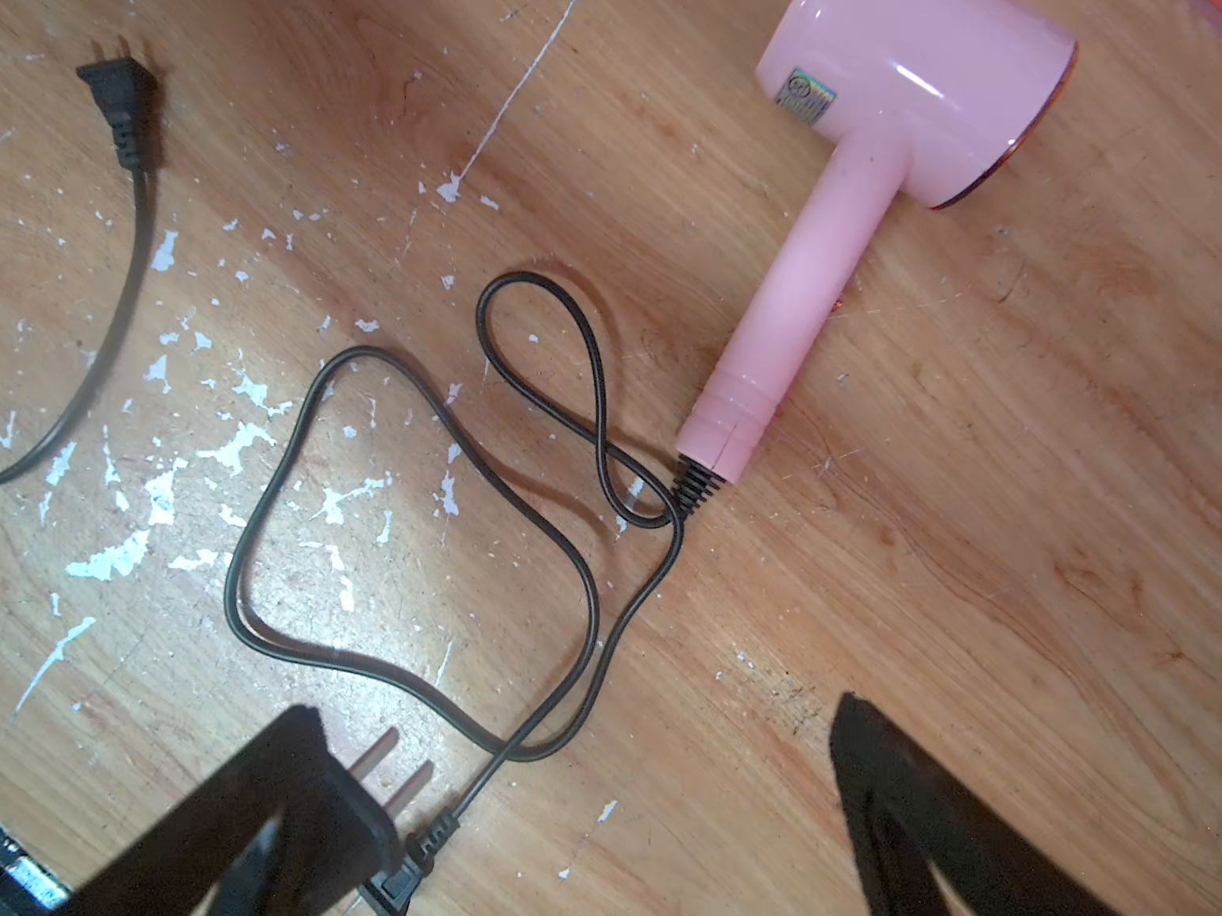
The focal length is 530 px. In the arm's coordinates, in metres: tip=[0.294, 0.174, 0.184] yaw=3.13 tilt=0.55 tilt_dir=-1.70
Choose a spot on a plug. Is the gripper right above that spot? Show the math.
Plug: pixel (122, 84)
Spot straight below the gripper: (557, 568)
Offset right in the picture ~ -0.207 m
Offset up in the picture ~ 0.212 m
Picture right, in the arm's axes = (cos(yaw), sin(yaw)) = (cos(3.13), sin(3.13)) = (-1.000, 0.012)
Picture up, in the arm's axes = (-sin(yaw), cos(yaw)) = (-0.012, -1.000)
Move = offset right * picture right + offset up * picture up = -0.207 * (-1.000, 0.012) + 0.212 * (-0.012, -1.000) = (0.204, -0.214) m
Target = tip + move = (0.294, 0.174) + (0.204, -0.214) = (0.498, -0.040) m
Distance to move = sqrt(0.204**2 + (-0.214)**2) = 0.296 m
Lined up (within 0.02 m)? 0.296 >= 0.02, so no
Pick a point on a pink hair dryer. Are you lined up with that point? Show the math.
Pink hair dryer: pixel (906, 57)
Spot straight below the gripper: (557, 568)
Offset right in the picture ~ 0.143 m
Offset up in the picture ~ 0.207 m
Picture right, in the arm's axes = (cos(yaw), sin(yaw)) = (cos(3.13), sin(3.13)) = (-1.000, 0.012)
Picture up, in the arm's axes = (-sin(yaw), cos(yaw)) = (-0.012, -1.000)
Move = offset right * picture right + offset up * picture up = 0.143 * (-1.000, 0.012) + 0.207 * (-0.012, -1.000) = (-0.145, -0.205) m
Target = tip + move = (0.294, 0.174) + (-0.145, -0.205) = (0.149, -0.031) m
Distance to move = sqrt((-0.145)**2 + (-0.205)**2) = 0.251 m
Lined up (within 0.02 m)? 0.251 >= 0.02, so no
